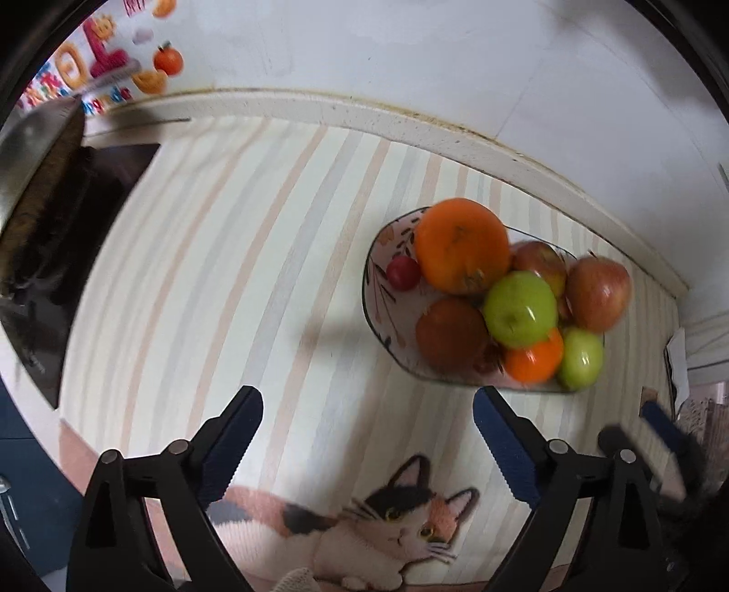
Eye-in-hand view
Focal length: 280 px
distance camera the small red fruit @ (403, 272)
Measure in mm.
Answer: 218 mm.
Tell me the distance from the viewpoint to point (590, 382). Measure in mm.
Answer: 188 mm.
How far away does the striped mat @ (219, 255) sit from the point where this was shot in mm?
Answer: 239 mm.
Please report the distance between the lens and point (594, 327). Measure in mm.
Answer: 170 mm.
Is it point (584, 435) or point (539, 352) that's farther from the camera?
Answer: Point (584, 435).
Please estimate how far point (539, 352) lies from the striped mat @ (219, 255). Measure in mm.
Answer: 294 mm.
